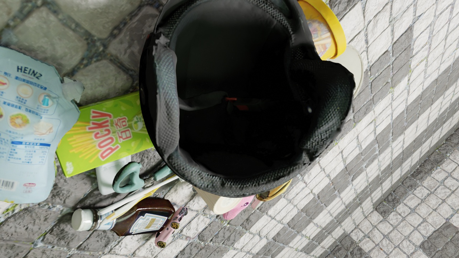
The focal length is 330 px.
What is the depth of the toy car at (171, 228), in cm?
72.7
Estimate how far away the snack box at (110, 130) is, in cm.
46.3
